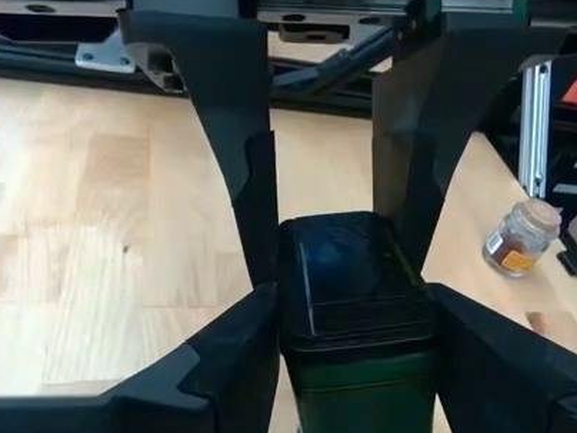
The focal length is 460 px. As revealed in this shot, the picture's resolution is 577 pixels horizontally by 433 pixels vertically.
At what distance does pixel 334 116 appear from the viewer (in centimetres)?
48.8

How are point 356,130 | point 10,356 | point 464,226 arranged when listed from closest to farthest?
1. point 10,356
2. point 464,226
3. point 356,130

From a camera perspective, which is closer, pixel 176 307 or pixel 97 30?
pixel 97 30

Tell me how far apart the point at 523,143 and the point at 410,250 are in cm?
43.4

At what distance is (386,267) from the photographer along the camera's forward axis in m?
0.106

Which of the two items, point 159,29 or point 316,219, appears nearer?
point 159,29

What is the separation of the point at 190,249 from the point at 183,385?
26.6 centimetres

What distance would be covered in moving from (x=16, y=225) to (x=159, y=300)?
108 millimetres

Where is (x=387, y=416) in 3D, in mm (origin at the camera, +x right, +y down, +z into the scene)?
(21, 43, 97)

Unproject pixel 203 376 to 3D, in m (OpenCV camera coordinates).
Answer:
(-0.012, 0.022, 0.063)

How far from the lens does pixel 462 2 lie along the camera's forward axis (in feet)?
0.357

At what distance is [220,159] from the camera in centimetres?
10.6

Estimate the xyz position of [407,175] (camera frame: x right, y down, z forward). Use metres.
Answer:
(0.030, -0.010, 0.115)

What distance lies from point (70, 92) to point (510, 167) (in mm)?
446

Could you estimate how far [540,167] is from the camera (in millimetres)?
475

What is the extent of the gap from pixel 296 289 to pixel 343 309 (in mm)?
12

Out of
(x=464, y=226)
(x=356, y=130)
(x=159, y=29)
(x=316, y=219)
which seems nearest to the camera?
(x=159, y=29)

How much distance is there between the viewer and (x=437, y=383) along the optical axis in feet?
0.304

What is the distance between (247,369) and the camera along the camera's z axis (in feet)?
0.233

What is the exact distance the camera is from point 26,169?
339 millimetres

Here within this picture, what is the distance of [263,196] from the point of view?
11.0cm

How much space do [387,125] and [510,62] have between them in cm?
3.9
